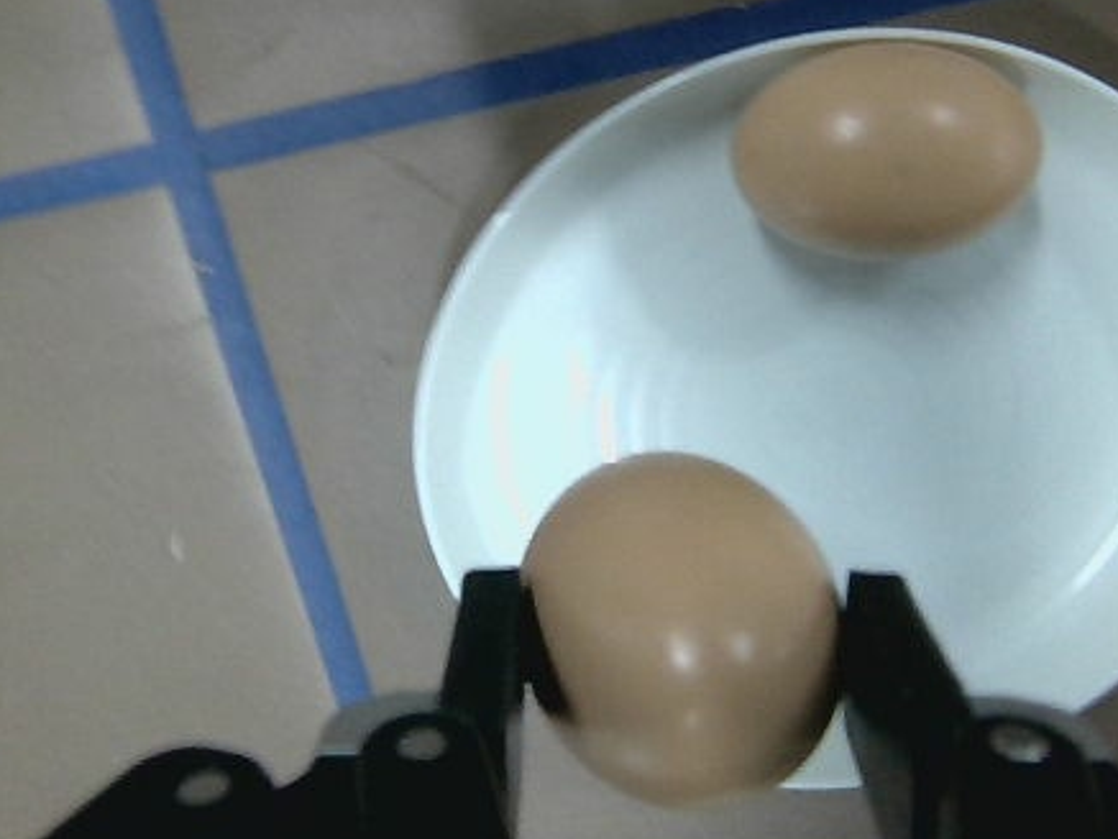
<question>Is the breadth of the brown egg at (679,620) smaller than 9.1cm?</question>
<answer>yes</answer>
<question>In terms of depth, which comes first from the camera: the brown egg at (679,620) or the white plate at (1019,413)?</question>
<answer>the brown egg</answer>
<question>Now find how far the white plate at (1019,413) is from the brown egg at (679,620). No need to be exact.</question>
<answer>about 6in</answer>
